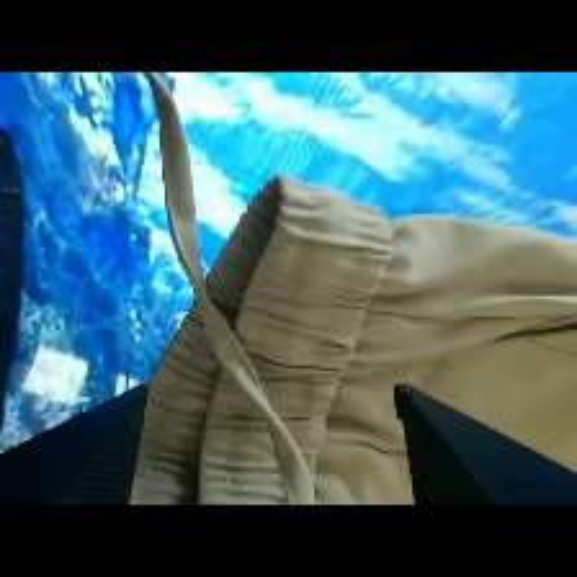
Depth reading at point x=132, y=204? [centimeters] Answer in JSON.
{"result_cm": 25.1}
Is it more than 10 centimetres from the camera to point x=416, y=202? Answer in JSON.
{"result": true}
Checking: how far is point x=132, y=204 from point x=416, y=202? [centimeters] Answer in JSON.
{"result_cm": 12.4}
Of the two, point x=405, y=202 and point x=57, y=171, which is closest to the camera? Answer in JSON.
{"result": "point x=57, y=171"}
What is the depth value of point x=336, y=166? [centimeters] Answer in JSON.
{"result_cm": 26.6}
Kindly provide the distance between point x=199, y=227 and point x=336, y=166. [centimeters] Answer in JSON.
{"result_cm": 6.4}
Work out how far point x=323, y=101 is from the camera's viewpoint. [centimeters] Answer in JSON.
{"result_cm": 25.7}
